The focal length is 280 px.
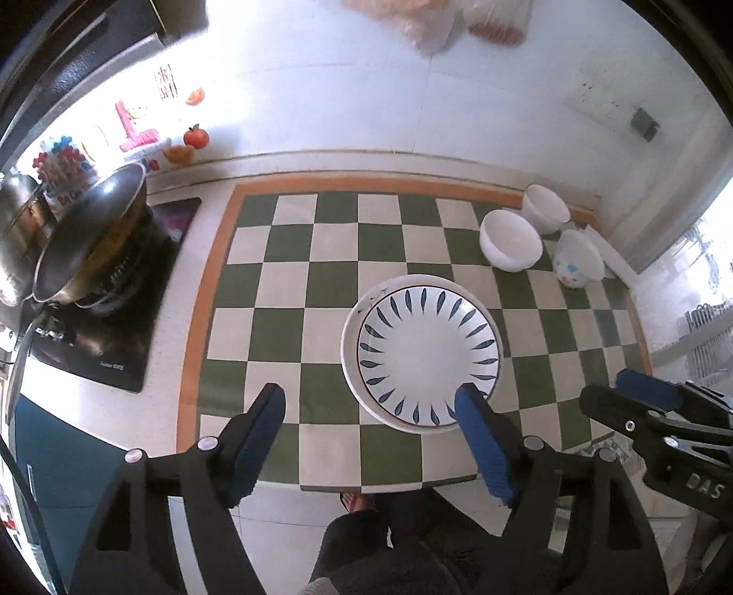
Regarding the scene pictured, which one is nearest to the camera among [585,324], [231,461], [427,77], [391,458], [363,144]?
[231,461]

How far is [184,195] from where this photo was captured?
492 millimetres

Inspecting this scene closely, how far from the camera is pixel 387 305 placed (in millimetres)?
359

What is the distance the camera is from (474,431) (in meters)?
0.093

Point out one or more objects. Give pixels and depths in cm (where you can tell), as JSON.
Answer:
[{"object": "black stove", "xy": [106, 330]}, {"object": "plain white bowl", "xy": [511, 240], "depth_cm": 44.7}, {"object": "green-and-cream checked mat", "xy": [284, 284], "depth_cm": 40.6}, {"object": "larger plain white plate", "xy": [351, 339], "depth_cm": 33.5}, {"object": "red tomato", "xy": [196, 137], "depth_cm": 41.5}]

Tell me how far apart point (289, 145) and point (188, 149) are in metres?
0.233

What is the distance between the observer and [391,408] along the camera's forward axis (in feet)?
1.004

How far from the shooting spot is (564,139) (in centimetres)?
41.2

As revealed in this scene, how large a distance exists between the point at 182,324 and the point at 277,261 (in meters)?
0.185

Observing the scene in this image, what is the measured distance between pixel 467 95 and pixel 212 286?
54.8cm

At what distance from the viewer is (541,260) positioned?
466mm

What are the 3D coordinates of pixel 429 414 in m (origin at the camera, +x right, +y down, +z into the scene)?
(0.072, 0.124, 0.309)

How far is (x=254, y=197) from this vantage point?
0.485m

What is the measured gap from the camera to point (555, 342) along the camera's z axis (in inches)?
15.45

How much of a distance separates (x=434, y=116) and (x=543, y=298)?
0.386 metres

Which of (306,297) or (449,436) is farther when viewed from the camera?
(306,297)

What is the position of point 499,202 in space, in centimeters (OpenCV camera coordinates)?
(27.9, -23.0, 52.5)

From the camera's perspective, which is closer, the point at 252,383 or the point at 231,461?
the point at 231,461
